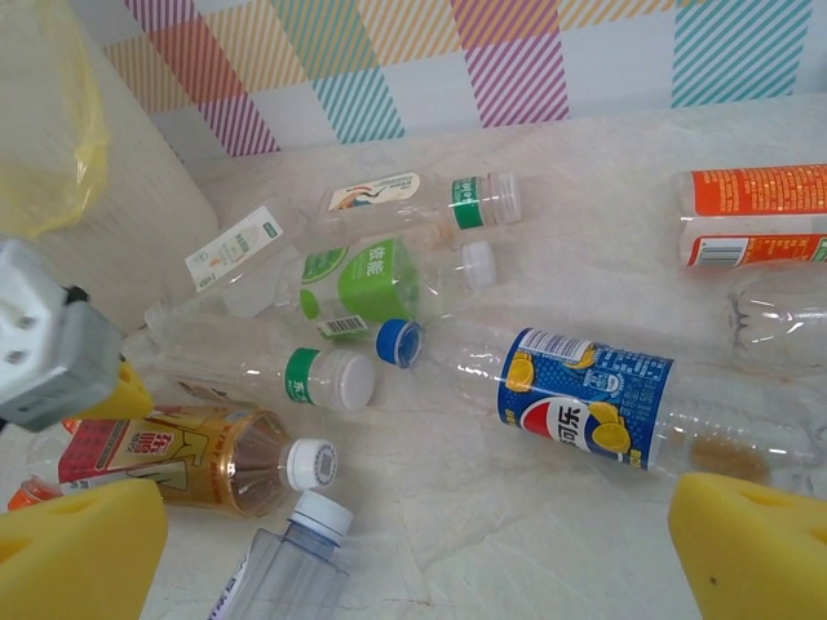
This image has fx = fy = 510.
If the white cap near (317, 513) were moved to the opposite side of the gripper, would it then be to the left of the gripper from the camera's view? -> no
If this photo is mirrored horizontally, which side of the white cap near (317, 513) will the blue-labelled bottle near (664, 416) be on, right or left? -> left
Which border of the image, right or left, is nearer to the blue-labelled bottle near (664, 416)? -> right
